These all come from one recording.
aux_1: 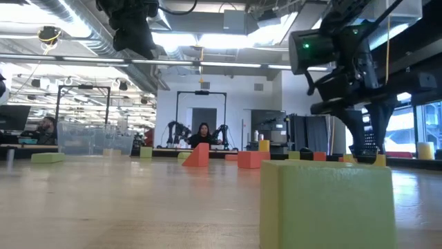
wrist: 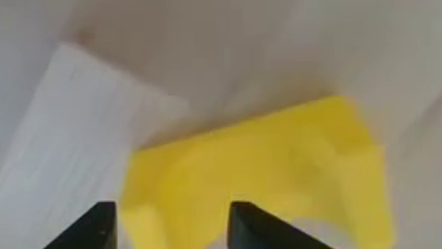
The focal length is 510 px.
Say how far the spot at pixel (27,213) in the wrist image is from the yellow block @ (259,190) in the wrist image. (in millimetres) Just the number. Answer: 72
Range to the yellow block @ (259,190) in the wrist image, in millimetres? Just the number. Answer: 141
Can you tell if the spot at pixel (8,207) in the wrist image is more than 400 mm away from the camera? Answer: No.
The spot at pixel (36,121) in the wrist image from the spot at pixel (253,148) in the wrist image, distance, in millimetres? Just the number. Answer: 61
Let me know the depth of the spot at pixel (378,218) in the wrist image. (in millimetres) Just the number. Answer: 141
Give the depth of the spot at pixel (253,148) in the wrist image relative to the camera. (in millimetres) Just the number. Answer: 138
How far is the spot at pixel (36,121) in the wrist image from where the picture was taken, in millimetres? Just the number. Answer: 140
